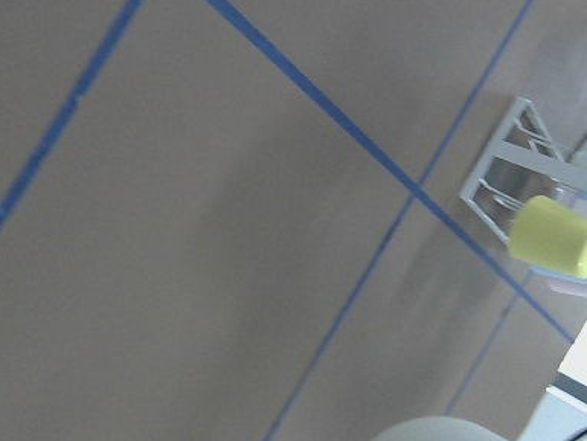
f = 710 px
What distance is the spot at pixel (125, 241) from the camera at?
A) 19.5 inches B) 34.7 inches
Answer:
A
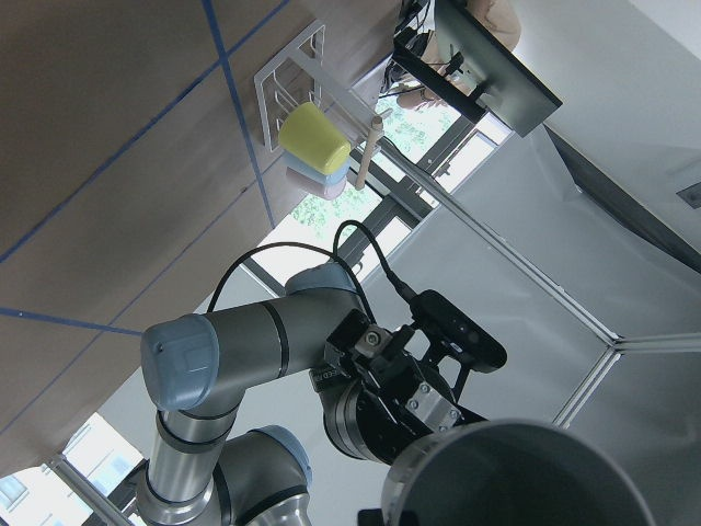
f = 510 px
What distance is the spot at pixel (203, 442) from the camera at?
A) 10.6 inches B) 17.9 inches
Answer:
B
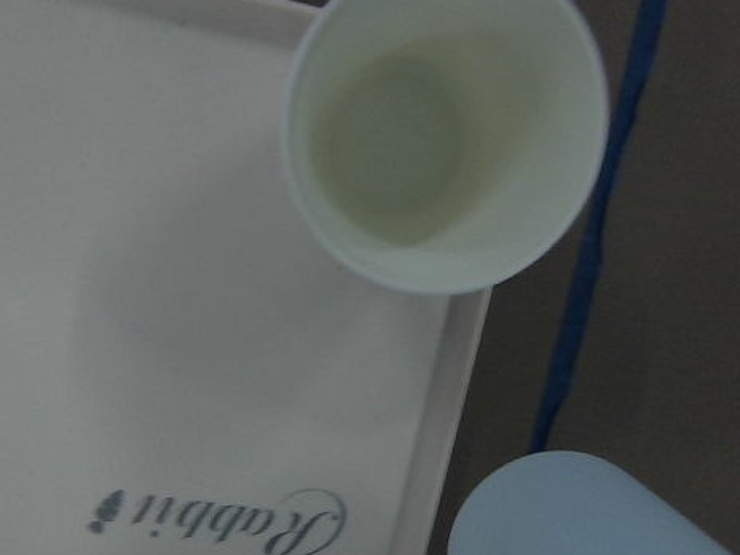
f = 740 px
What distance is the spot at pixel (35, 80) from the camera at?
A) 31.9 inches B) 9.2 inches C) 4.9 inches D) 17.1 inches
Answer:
B
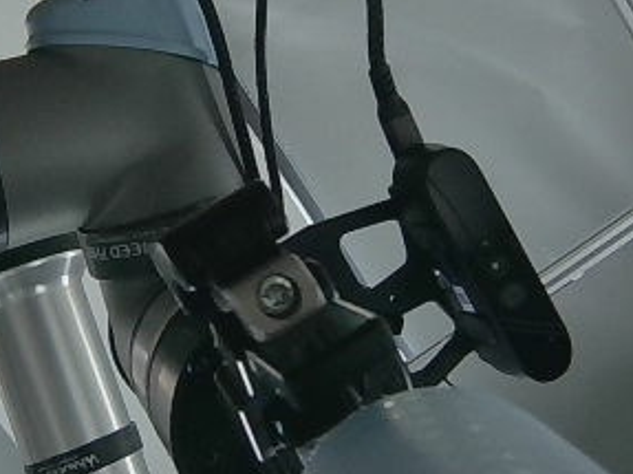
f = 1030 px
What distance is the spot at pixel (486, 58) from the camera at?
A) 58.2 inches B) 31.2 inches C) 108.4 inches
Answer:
C
